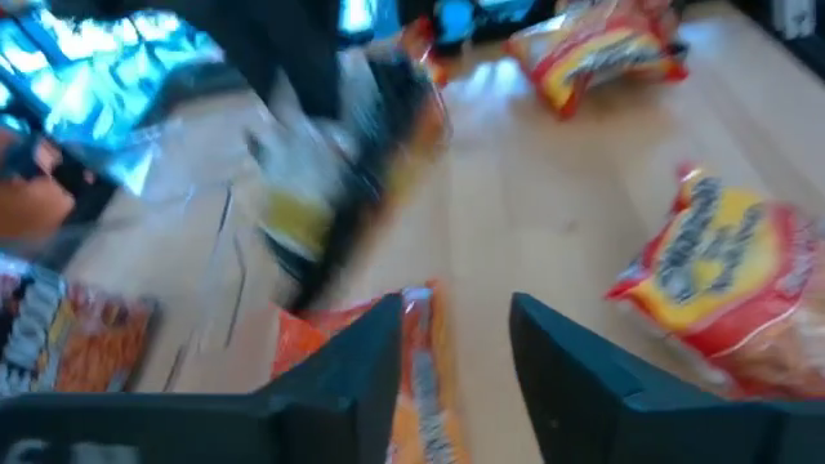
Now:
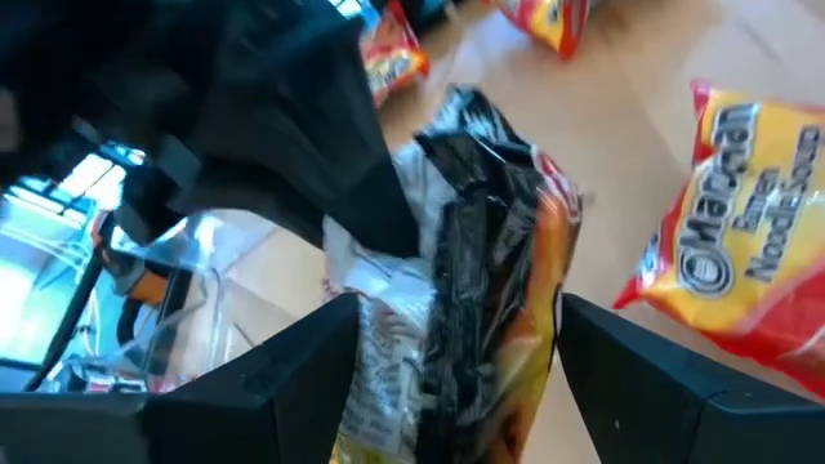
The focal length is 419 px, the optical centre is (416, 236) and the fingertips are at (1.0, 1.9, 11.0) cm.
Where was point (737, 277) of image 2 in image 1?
[698, 292]
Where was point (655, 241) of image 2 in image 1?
[639, 258]
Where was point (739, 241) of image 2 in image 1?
[703, 267]
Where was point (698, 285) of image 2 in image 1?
[668, 293]
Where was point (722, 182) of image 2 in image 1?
[696, 226]
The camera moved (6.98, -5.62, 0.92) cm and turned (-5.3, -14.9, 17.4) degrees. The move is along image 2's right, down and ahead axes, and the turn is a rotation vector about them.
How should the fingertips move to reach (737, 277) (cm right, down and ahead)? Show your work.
In image 1: (698, 292)
Lens distortion: small
Corrected for the turn = (698, 292) rotated by (5.3, 14.9, -17.4) degrees = (893, 134)
Shift in x = 893 - 737 = 156 px
Pixels from centre = 893 - 416 = 477 px
Depth = (focal length · move right - pixels from centre · move ahead) / shift = (419 · 6.98 - 477 · 0.92) / 156 = (2924.62 - 438.84) / 156 = 2485.78 / 156 = 15.9 cm
Right of the camera ≈ 12.4 cm
Down from the camera ≈ 1.6 cm
Offset = (right, down, depth) - fingertips = (12.4, 1.6, 15.9) - (1.0, 1.9, 11.0) = (11.4, -0.3, 4.9) cm
Between the fingers? no
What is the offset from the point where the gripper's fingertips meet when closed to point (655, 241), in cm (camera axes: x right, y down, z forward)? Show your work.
In image 1: (639, 258)
Lens distortion: small
Corrected for the turn = (639, 258) rotated by (5.3, 14.9, -17.4) degrees = (795, 119)
Shift in x = 795 - 655 = 140 px
Pixels from centre = 795 - 416 = 379 px
Depth = (focal length · move right - pixels from centre · move ahead) / shift = (419 · 6.98 - 379 · 0.92) / 140 = (2924.62 - 348.68) / 140 = 2575.94 / 140 = 18.4 cm
Right of the camera = (x - centre x) · depth / focal length = (655 - 416) · 18.4 / 419 = 10.5 cm
Down from the camera = (y - centre y) · depth / focal length = (241 - 236) · 18.4 / 419 = 0.2 cm
Offset = (right, down, depth) - fingertips = (10.5, 0.2, 18.4) - (1.0, 1.9, 11.0) = (9.5, -1.7, 7.4) cm
Between the fingers? no
